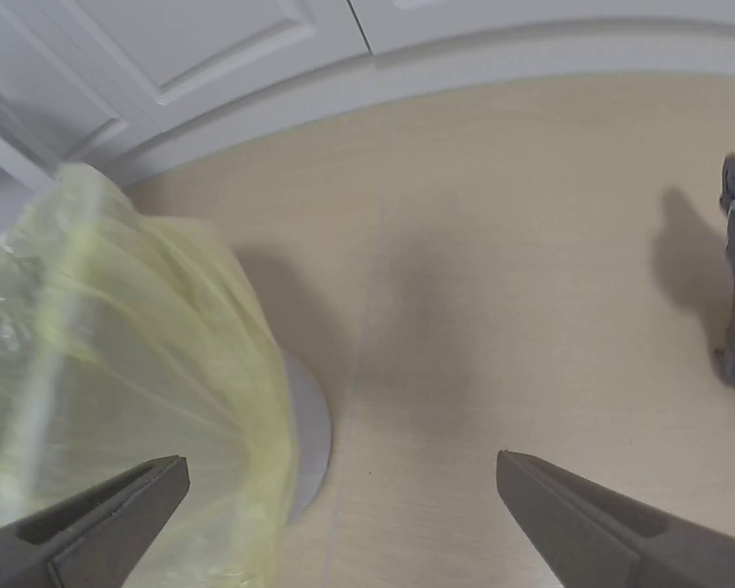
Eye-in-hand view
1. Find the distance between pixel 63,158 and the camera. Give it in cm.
approx. 56.6 centimetres
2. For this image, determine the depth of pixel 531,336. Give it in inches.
approx. 10.1 inches
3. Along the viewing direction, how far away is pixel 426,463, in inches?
approx. 9.6 inches
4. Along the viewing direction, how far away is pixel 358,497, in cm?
approx. 24.8 centimetres
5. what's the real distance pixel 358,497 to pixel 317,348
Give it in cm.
approx. 13.8 centimetres
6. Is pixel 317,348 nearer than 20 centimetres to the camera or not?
no
